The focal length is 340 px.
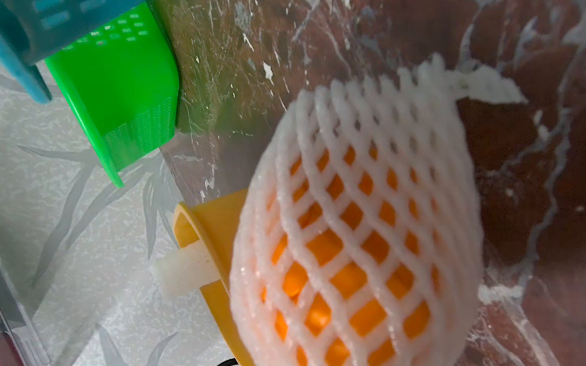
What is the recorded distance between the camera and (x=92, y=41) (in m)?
0.324

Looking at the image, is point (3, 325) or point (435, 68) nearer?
point (435, 68)

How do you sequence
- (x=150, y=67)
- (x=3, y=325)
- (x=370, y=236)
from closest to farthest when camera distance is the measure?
(x=370, y=236) < (x=150, y=67) < (x=3, y=325)

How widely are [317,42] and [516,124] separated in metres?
0.093

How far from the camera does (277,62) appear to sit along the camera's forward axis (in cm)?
19.5

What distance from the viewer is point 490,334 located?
0.393ft

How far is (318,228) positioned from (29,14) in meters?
0.108

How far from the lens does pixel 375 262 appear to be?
78 mm

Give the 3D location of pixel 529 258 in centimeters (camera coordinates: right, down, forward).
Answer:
(7.3, 2.2, 9.6)

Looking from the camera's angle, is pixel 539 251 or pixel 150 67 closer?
pixel 539 251

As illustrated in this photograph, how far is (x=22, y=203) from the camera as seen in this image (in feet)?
2.391

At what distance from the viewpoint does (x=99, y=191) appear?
0.770 m

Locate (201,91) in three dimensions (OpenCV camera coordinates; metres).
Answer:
(-0.080, -0.074, 0.341)

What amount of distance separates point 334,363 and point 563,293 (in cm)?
7.3

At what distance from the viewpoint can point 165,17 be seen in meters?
0.347

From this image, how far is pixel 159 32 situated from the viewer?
1.176 ft

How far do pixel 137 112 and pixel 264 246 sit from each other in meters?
0.308

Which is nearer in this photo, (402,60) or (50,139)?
(402,60)

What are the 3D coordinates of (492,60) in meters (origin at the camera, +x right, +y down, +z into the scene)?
(0.053, -0.030, 0.090)

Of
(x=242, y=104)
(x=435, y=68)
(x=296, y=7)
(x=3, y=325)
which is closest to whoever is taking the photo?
(x=435, y=68)

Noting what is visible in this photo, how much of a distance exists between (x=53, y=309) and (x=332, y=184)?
2.612 ft

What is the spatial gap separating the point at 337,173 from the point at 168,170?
777 millimetres

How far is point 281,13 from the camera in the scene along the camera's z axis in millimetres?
174
